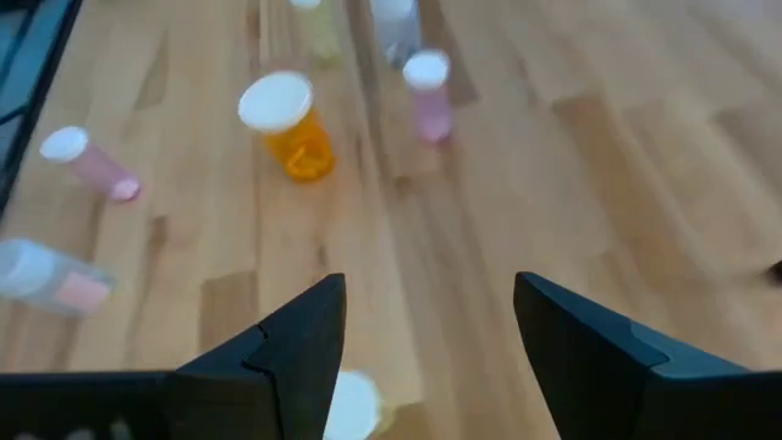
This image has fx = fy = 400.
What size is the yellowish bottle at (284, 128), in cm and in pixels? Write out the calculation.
Actual span ≈ 7.3 cm
Edges: (267, 76), (301, 180)
Span in pixels = √((301 − 267)² + (180 − 76)²) = 109 px
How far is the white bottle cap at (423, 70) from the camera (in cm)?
23.5
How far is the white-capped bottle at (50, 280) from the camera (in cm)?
23.6
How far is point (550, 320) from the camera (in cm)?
8.4
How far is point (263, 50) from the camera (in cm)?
37.4
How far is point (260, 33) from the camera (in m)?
0.388
